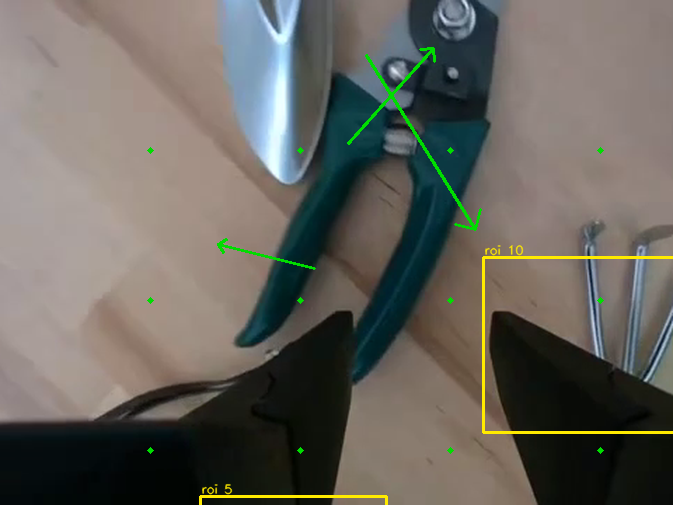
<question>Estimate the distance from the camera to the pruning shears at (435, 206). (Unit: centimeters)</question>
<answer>13.5</answer>
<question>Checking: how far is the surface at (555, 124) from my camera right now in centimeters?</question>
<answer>13.6</answer>
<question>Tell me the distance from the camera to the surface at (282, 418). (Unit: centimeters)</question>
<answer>6.1</answer>
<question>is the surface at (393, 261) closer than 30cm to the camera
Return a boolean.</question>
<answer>true</answer>
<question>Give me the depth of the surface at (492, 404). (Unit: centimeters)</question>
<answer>14.9</answer>
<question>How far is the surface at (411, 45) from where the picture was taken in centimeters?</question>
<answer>13.7</answer>
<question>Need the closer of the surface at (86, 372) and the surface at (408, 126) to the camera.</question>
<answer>surface at (408, 126)</answer>
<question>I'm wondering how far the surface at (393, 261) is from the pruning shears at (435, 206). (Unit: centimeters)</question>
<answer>2.1</answer>
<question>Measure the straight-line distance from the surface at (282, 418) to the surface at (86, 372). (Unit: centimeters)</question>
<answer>15.2</answer>
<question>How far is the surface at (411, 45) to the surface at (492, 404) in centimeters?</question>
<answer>12.0</answer>
